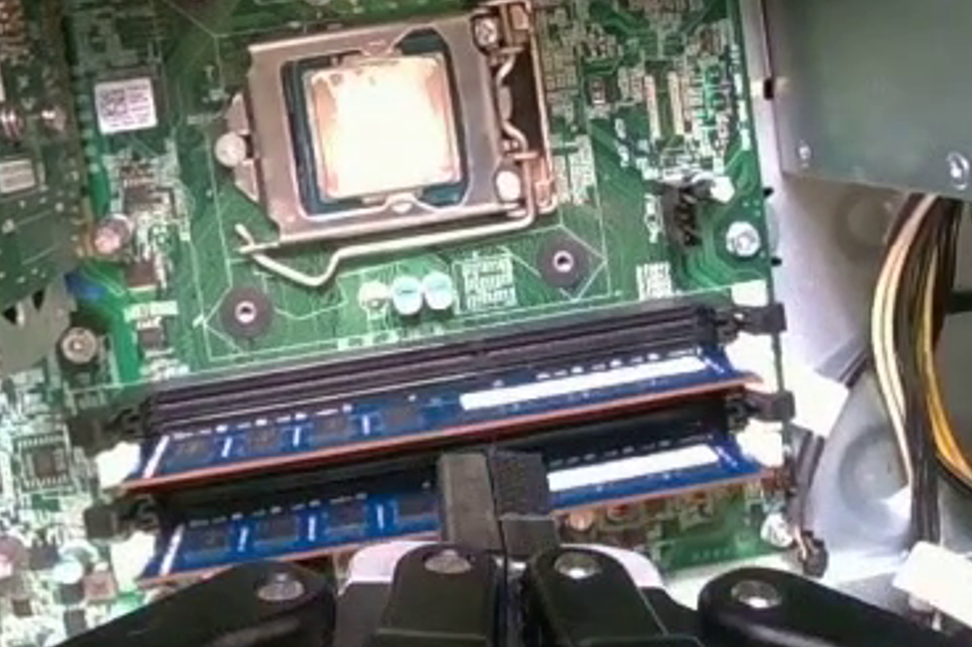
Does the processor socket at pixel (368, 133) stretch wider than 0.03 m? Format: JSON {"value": true}
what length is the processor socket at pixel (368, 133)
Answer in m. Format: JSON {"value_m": 0.074}
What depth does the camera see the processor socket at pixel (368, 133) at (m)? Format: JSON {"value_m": 0.236}
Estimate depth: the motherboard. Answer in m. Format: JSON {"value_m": 0.237}
